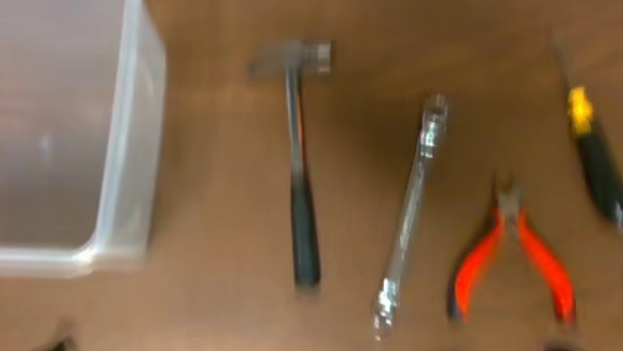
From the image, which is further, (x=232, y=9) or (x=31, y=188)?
(x=232, y=9)

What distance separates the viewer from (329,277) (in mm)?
334

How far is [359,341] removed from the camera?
0.322 metres

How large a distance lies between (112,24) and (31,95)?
8.4 centimetres

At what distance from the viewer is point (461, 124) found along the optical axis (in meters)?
0.361

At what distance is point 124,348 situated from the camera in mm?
323

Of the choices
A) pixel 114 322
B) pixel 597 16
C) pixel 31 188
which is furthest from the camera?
pixel 597 16

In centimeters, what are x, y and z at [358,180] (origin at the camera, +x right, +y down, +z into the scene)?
(3.4, 0.4, 35.1)

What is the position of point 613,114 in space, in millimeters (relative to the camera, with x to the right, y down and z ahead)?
(224, -45, 361)

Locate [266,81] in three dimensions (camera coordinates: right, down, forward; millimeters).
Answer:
(-35, -71, 372)

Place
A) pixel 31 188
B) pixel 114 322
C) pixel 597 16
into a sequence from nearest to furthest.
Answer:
pixel 114 322 < pixel 31 188 < pixel 597 16

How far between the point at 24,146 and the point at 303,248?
22.6 cm

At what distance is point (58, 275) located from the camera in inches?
13.27

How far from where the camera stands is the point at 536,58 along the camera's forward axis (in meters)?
0.373

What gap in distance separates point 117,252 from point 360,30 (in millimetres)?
245

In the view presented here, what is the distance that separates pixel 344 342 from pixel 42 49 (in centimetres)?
32.4

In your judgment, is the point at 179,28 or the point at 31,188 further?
the point at 179,28

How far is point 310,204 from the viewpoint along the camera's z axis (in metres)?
0.347

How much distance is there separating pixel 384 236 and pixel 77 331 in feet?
0.746

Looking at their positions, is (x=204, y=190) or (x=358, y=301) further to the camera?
(x=204, y=190)

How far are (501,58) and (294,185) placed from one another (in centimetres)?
18.6

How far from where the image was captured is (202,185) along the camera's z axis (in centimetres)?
35.2

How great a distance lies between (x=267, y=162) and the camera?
14.00 inches
